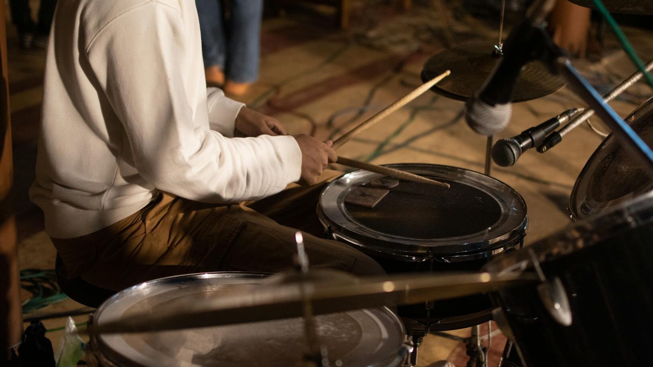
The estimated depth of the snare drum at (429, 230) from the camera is one hundred sixty-one centimetres.
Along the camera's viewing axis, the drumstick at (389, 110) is one hundred eighty-two centimetres out.
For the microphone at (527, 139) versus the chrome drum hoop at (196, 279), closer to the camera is the chrome drum hoop.
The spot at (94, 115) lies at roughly one hundred fifty-four centimetres from the camera.
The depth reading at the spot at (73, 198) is one hundred fifty-eight centimetres.
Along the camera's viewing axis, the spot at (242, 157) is one hundred sixty-one centimetres out.
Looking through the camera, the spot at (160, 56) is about one hundred forty-seven centimetres away.
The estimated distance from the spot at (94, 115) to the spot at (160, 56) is sixteen centimetres.
